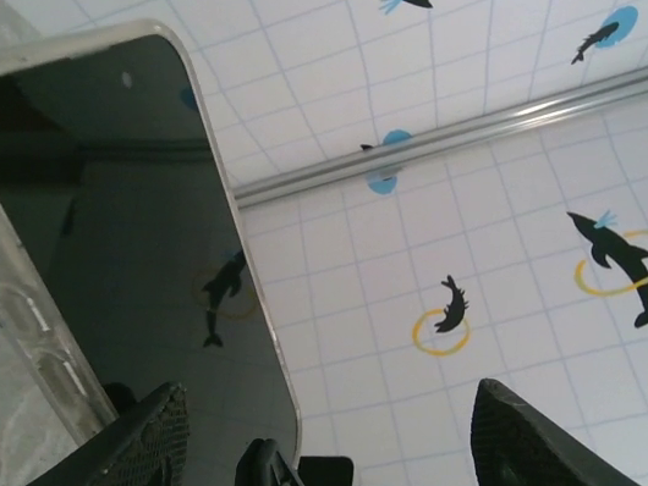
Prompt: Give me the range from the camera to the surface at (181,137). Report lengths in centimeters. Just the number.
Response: 11.6

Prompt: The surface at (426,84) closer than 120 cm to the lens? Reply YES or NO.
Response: YES

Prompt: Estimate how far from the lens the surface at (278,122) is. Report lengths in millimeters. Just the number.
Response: 675

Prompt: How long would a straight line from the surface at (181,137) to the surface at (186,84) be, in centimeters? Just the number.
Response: 1.4

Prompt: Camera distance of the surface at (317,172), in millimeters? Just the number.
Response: 787

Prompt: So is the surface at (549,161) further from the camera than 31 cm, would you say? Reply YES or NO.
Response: YES

